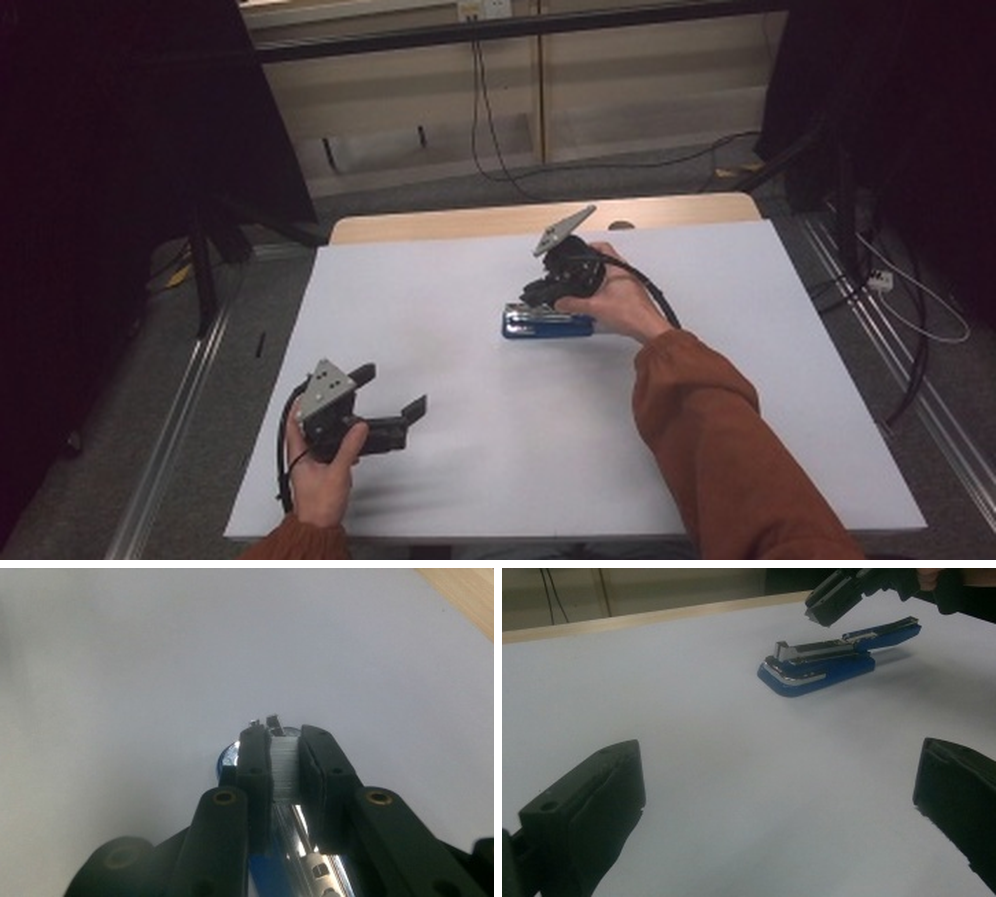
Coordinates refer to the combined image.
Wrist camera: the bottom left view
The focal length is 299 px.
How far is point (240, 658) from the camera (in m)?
0.217
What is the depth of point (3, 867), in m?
0.152
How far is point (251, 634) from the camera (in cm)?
22.7
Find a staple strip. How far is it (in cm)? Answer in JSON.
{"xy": [282, 767], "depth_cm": 9.2}
